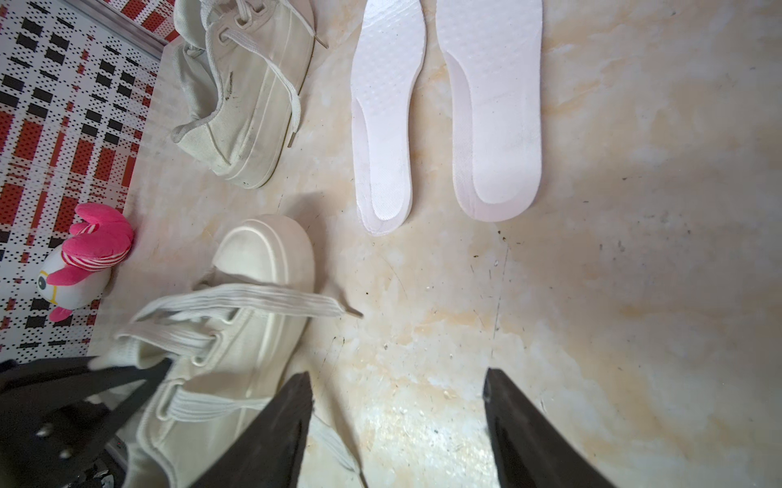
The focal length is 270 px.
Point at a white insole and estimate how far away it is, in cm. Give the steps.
Location: (490, 31)
Endpoints: (453, 110), (539, 110)
Apparent size = 539 - 453 = 86 px
Actual size ≈ 6.6 cm
Distance = focal length · actual size / apparent size = 270 · 6.6 / 86 = 20.7 cm
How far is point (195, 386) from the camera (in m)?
0.19
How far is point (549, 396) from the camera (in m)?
0.16
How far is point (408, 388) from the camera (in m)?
0.21
